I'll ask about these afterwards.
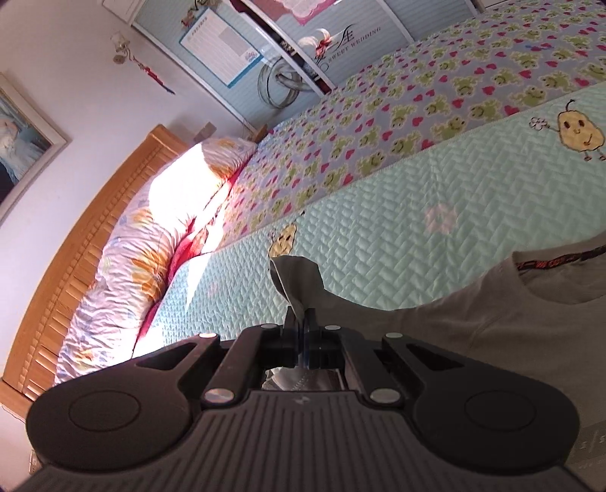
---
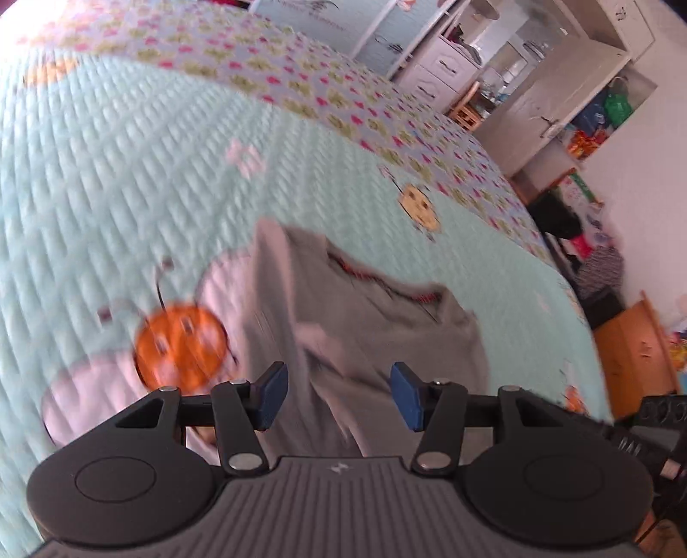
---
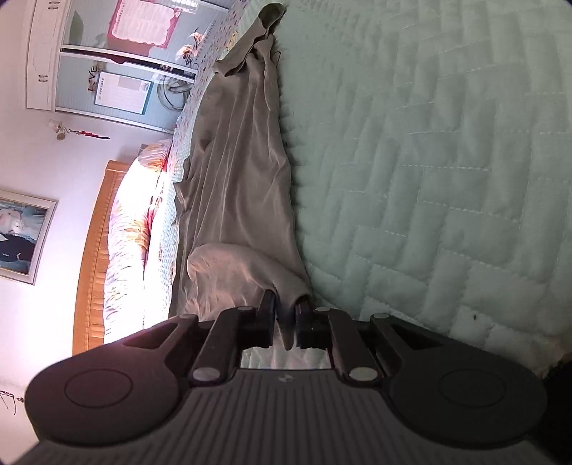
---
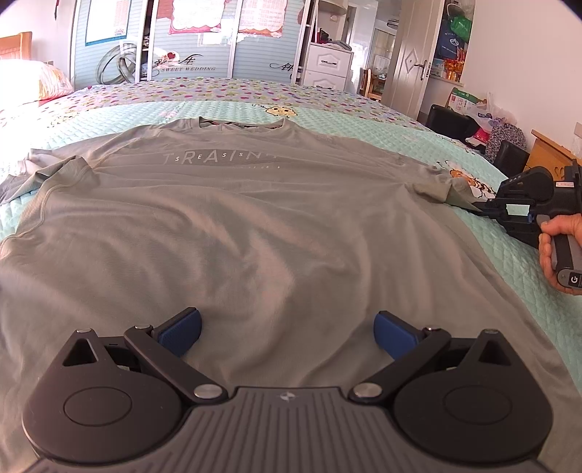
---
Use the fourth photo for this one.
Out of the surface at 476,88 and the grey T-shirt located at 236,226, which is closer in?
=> Comparing the surface at 476,88 and the grey T-shirt located at 236,226, the smaller distance from the camera belongs to the grey T-shirt located at 236,226.
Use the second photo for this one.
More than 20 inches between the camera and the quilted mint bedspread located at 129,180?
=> No.
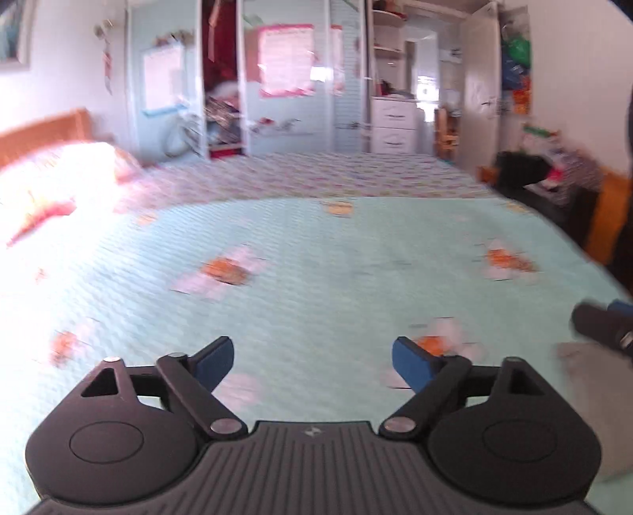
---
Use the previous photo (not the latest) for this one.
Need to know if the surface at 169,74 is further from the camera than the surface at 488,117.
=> Yes.
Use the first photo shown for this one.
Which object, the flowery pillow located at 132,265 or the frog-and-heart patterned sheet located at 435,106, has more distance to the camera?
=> Between the flowery pillow located at 132,265 and the frog-and-heart patterned sheet located at 435,106, the greater distance from the camera belongs to the flowery pillow.
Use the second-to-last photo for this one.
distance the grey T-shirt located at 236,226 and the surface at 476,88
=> The distance from the grey T-shirt located at 236,226 to the surface at 476,88 is 99.1 inches.
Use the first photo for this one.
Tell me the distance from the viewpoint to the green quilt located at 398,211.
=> The camera sees the green quilt located at 398,211 at a depth of 16.3 inches.
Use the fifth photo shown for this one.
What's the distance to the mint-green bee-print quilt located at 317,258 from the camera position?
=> The mint-green bee-print quilt located at 317,258 lies at roughly 21.0 inches from the camera.
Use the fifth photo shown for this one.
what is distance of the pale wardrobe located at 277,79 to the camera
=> The camera is separated from the pale wardrobe located at 277,79 by 78.2 inches.
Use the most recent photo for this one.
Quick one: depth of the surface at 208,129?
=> The distance between the lens and the surface at 208,129 is 87.5 inches.
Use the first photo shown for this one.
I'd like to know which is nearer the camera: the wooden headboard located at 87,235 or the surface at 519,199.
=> Between the wooden headboard located at 87,235 and the surface at 519,199, the lens is nearest to the surface at 519,199.
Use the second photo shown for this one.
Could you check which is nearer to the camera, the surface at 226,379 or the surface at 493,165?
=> Of the surface at 493,165 and the surface at 226,379, the one nearer the lens is the surface at 226,379.
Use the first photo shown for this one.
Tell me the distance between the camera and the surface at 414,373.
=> The camera sees the surface at 414,373 at a depth of 2.6 inches.
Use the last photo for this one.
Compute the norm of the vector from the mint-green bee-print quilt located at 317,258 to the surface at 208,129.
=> The straight-line distance between the mint-green bee-print quilt located at 317,258 and the surface at 208,129 is 88.1 inches.
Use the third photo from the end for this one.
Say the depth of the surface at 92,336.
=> Seen from the camera, the surface at 92,336 lies at a depth of 48.5 inches.
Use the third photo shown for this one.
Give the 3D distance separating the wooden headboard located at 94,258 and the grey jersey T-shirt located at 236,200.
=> The 3D distance between the wooden headboard located at 94,258 and the grey jersey T-shirt located at 236,200 comes to 70.3 inches.
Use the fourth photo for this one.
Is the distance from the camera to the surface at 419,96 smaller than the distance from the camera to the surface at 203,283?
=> No.
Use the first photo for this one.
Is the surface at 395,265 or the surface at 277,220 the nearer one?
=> Measured from the camera, the closer of the surface at 395,265 and the surface at 277,220 is the surface at 395,265.
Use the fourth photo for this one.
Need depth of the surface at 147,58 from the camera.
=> Seen from the camera, the surface at 147,58 lies at a depth of 63.3 inches.
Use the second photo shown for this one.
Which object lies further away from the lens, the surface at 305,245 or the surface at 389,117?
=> Comparing the surface at 389,117 and the surface at 305,245, the more distant object is the surface at 389,117.
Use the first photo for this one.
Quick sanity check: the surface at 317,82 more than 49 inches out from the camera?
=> Yes.
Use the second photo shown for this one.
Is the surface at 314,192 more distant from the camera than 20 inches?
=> No.
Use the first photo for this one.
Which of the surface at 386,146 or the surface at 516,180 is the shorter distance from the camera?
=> Of the surface at 386,146 and the surface at 516,180, the one in front from the camera's view is the surface at 516,180.
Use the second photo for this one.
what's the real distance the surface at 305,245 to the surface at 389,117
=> A straight line from the surface at 305,245 to the surface at 389,117 would be 23.1 inches long.
